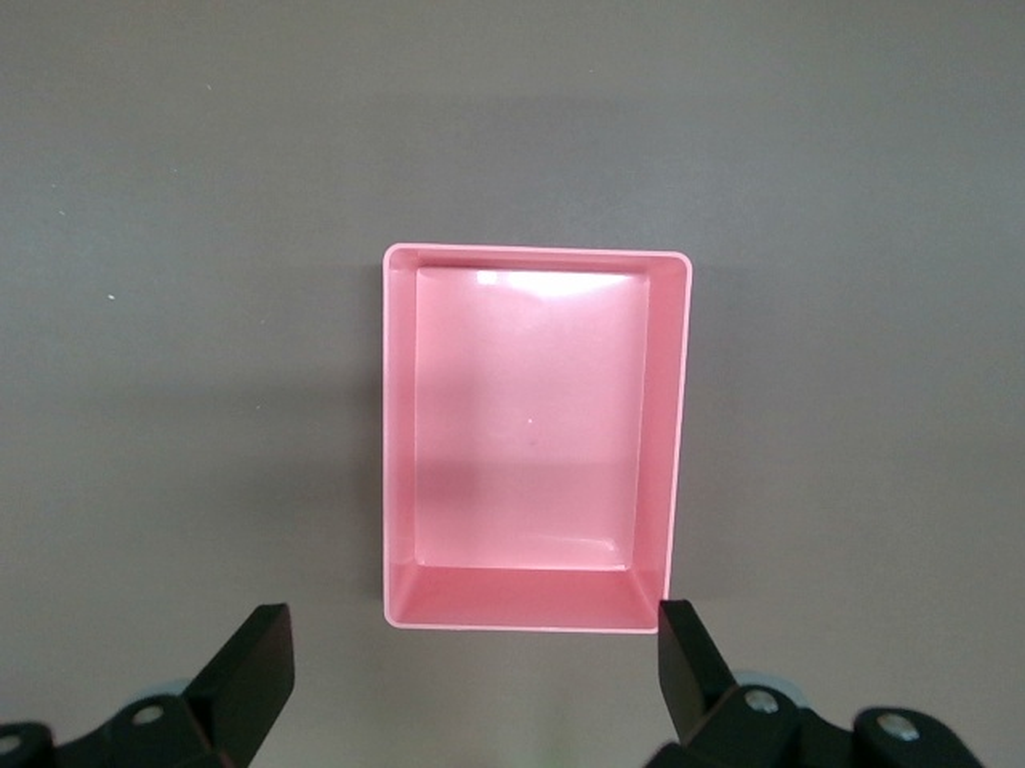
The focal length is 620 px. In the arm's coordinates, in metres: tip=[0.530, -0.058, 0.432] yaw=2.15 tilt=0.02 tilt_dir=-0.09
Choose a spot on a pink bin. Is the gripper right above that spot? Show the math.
Pink bin: at (535, 359)
Spot straight below the gripper: (507, 387)
Gap right in the image ≈ 0.027 m
Gap up in the image ≈ 0.027 m
Image right, in the arm's axes = (cos(yaw), sin(yaw)) = (cos(2.15), sin(2.15)) = (-0.547, 0.837)
Image up, in the arm's axes = (-sin(yaw), cos(yaw)) = (-0.837, -0.547)
Move = gap right × image right + gap up × image up = 0.027 × (-0.547, 0.837) + 0.027 × (-0.837, -0.547) = (-0.037, 0.008) m
Target = tip + move = (0.530, -0.058) + (-0.037, 0.008) = (0.493, -0.050) m
Distance to move = √((-0.037)² + 0.008²) = 0.038 m
Lined up (within 0.02 m)? 0.038 ≥ 0.02, so no
